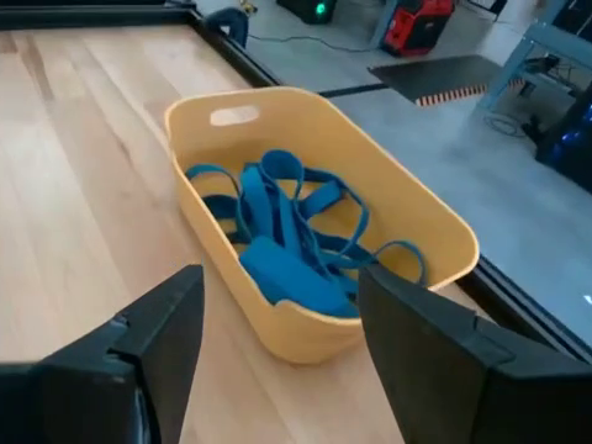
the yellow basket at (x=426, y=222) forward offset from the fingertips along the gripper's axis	16.2 cm
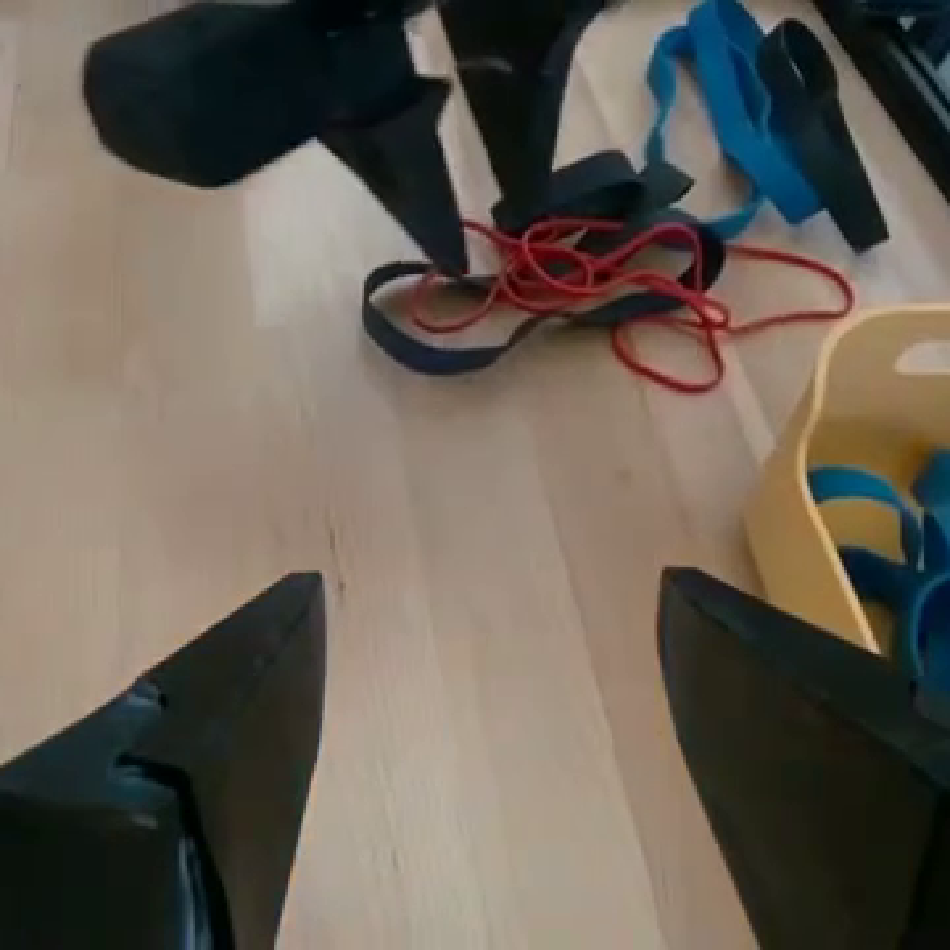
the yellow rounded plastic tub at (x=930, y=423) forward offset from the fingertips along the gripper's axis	18.3 cm
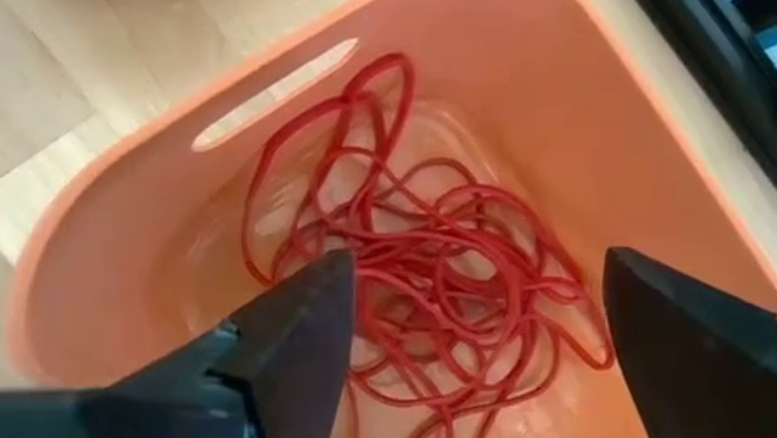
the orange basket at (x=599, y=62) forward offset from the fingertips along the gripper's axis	5.3 cm
